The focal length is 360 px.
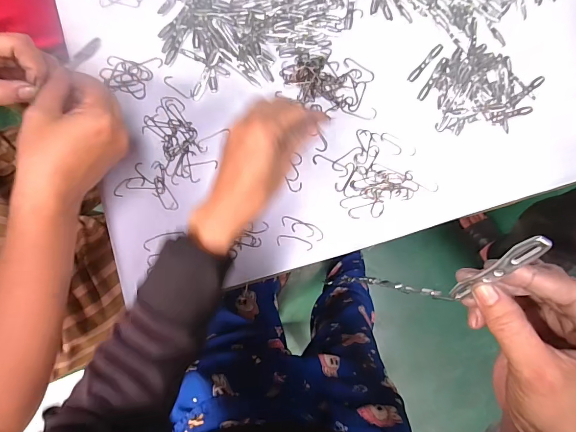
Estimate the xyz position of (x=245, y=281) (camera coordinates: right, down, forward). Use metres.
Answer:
(-0.049, 0.074, 0.405)

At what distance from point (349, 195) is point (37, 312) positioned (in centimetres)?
32.6

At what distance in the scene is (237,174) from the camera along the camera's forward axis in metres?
0.289

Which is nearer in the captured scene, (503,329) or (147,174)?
(503,329)

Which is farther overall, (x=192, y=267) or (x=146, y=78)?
(x=146, y=78)

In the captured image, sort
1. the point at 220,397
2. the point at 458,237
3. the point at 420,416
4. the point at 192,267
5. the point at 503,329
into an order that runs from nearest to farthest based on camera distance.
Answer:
the point at 503,329
the point at 192,267
the point at 220,397
the point at 420,416
the point at 458,237

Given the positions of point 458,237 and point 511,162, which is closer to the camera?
point 511,162

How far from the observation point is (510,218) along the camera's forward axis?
1.036 metres

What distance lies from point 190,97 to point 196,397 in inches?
14.48

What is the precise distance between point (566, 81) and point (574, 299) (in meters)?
0.411

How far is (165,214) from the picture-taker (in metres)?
0.419

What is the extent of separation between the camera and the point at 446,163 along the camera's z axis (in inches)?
17.21

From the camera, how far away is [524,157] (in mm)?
438

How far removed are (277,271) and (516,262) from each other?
0.869ft

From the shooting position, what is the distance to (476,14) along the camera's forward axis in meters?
0.469

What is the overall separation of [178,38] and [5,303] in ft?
1.156

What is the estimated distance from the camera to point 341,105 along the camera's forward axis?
0.446 meters

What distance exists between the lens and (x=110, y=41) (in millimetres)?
454

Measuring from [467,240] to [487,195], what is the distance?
84.9cm

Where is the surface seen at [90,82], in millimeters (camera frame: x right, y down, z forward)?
(-167, -113, 300)

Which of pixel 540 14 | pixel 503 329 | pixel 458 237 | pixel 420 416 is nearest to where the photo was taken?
pixel 503 329

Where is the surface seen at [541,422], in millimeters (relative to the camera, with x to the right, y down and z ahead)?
(136, 110, 191)

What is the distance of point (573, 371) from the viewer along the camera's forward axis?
0.185 meters
